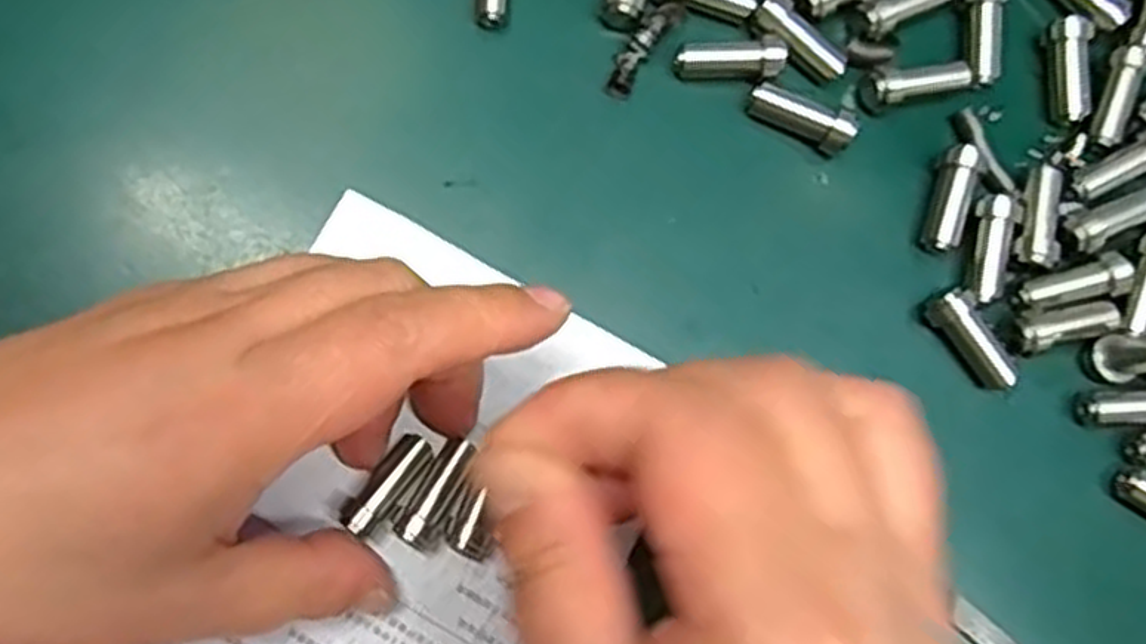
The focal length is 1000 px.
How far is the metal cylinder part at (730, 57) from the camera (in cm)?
25.8
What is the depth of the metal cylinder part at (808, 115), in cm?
25.7
